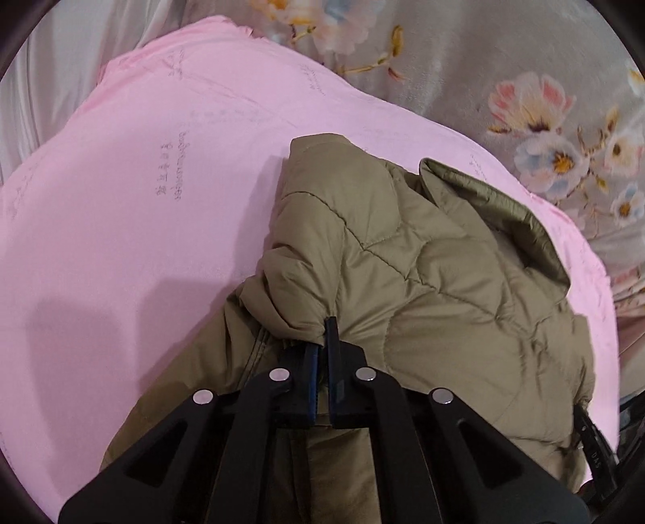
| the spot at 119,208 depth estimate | 143 millimeters. |
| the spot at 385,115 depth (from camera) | 372 millimeters. |
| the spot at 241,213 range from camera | 180 millimeters. |
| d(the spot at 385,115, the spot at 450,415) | 447 millimeters. |
